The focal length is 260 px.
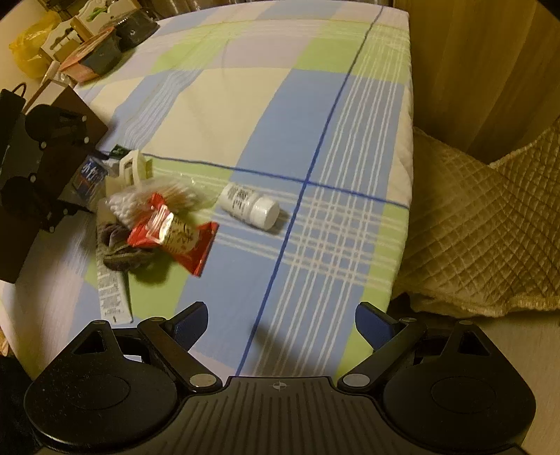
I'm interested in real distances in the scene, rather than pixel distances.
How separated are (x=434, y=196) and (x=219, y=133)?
528 millimetres

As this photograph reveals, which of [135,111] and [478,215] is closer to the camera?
[135,111]

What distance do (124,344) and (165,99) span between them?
359 mm

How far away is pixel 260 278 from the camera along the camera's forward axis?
21.1 cm

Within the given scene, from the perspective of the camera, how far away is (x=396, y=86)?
0.248 m

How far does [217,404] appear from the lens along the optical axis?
50mm

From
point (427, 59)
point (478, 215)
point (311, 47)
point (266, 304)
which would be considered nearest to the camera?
point (266, 304)

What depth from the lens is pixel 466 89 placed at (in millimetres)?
418

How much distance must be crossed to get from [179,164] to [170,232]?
4.15 inches

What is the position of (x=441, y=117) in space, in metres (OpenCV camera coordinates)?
(0.460, -0.342, 0.551)

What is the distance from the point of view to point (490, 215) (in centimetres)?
50.1

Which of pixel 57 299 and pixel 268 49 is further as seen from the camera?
pixel 268 49

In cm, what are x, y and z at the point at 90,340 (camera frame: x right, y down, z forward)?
(-6.3, 3.4, 6.7)

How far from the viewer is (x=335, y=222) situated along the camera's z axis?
0.214 m

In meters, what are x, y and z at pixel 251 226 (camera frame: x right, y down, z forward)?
(-0.021, -0.013, 0.227)

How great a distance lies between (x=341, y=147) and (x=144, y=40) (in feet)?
1.968

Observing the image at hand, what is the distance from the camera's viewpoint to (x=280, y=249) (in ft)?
0.708

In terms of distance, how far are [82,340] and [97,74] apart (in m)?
0.655

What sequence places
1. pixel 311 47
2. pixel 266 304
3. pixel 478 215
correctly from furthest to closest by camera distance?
pixel 478 215, pixel 311 47, pixel 266 304

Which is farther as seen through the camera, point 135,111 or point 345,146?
point 135,111

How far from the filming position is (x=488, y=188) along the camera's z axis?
521 mm

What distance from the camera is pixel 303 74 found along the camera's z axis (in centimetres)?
27.8

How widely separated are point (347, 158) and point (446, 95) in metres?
0.528
